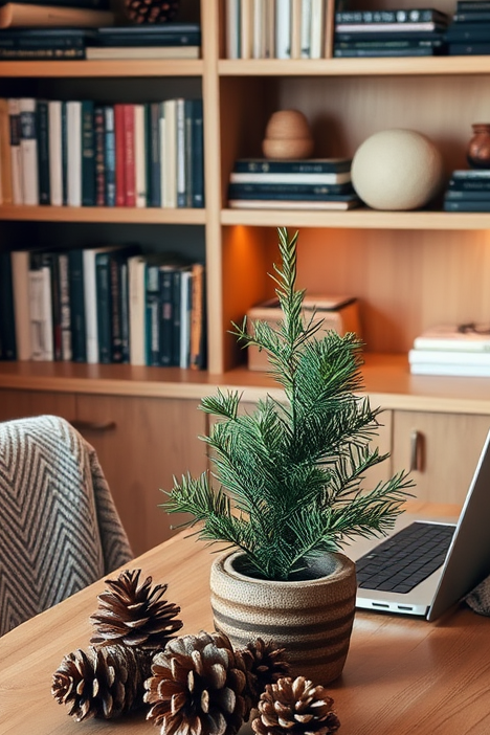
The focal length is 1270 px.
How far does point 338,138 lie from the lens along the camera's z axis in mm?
3453

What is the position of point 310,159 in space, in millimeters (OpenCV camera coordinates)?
(169, -533, 3293)

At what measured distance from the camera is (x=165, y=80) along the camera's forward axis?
3.54 m

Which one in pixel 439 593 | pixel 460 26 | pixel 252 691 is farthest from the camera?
pixel 460 26

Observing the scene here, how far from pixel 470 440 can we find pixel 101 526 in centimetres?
121

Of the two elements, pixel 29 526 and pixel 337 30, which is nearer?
pixel 29 526

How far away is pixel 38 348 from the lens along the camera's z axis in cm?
349

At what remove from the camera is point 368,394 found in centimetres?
302

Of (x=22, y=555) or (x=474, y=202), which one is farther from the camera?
(x=474, y=202)

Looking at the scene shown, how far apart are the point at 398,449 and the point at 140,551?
741mm

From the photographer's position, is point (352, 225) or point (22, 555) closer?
point (22, 555)

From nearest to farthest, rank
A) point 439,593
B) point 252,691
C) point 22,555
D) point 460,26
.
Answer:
point 252,691, point 439,593, point 22,555, point 460,26

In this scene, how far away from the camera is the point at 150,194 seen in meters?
3.33

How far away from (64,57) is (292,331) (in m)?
2.20

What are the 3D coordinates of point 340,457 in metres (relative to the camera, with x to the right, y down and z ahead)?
(0.10, 0.09, 1.28)

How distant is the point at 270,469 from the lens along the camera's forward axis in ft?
4.17

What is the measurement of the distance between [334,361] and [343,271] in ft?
7.49

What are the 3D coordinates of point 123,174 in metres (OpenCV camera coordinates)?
(-0.32, -0.50, 3.34)

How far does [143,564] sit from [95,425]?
152cm

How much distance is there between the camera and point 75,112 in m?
3.35

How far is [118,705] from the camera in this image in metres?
1.27

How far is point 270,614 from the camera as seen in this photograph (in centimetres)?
127

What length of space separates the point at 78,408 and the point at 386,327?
88 cm
